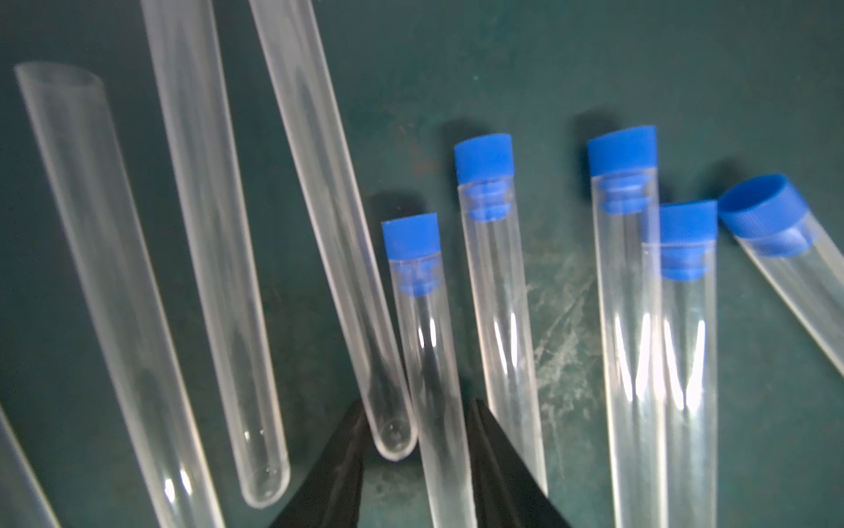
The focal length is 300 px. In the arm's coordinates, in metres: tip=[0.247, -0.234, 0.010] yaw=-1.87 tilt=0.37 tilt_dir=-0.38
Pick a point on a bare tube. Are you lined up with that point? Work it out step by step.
Bare tube: pixel (361, 320)
Where the gripper would land: (418, 424)
Error right in the picture ~ -0.017 m
Error up in the picture ~ 0.035 m
Picture right, in the arm's axes = (cos(yaw), sin(yaw)) = (cos(-1.87), sin(-1.87)) = (-0.295, -0.956)
Picture up, in the arm's axes = (-sin(yaw), cos(yaw)) = (0.956, -0.295)
Move = error right * picture right + error up * picture up = -0.017 * (-0.295, -0.956) + 0.035 * (0.956, -0.295) = (0.038, 0.006) m
New position = tip + move = (0.247, -0.234) + (0.038, 0.006) = (0.285, -0.228) m
Length of the move = sqrt(0.038**2 + 0.006**2) = 0.038 m
Lined up (within 0.02 m)? 0.038 >= 0.02, so no
